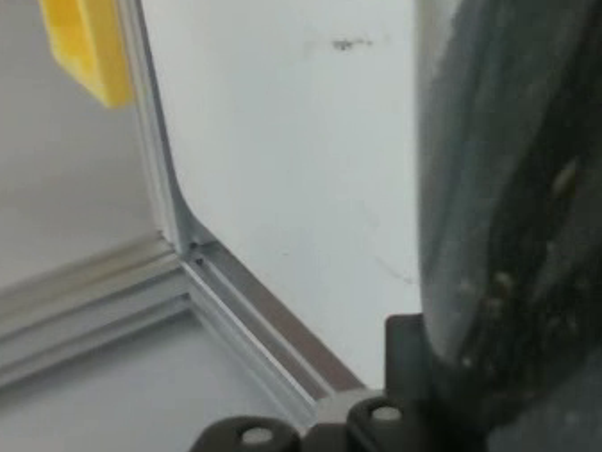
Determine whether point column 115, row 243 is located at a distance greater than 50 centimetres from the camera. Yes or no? yes
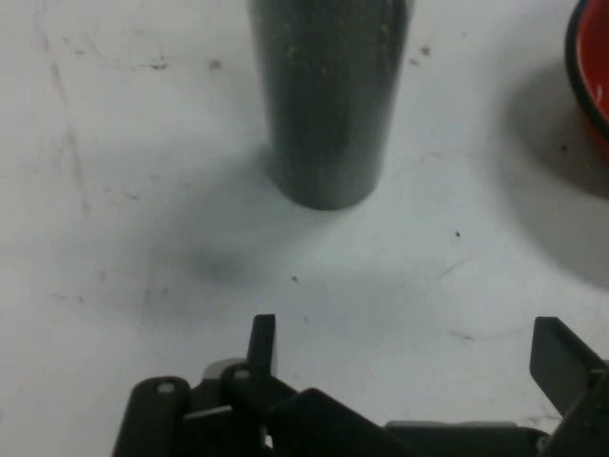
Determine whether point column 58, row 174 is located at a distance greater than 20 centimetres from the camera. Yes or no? yes
